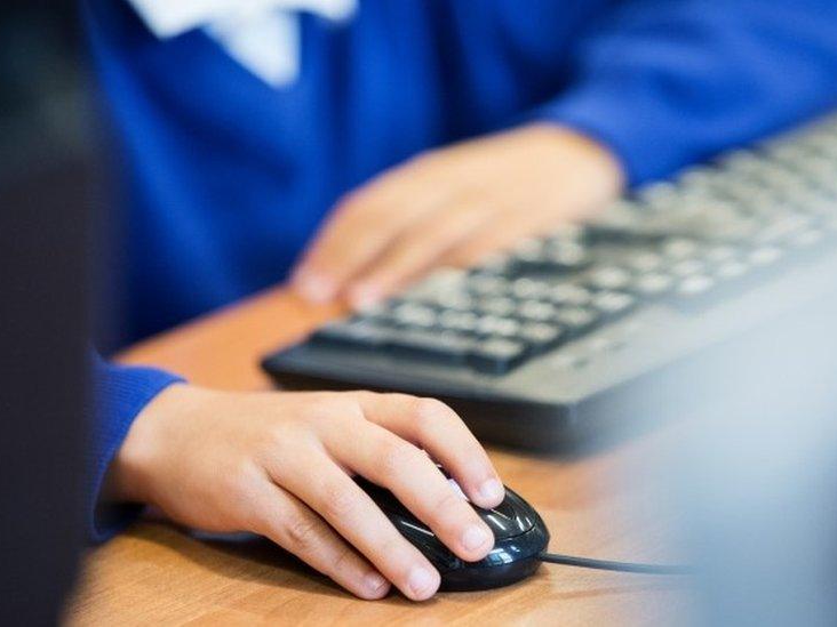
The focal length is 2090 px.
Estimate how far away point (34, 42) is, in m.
0.533
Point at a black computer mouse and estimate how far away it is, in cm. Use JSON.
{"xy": [488, 569], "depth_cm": 79.0}
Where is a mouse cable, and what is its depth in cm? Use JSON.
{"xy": [615, 564], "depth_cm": 80.1}
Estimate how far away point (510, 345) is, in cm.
94.4
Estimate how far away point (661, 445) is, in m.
0.905
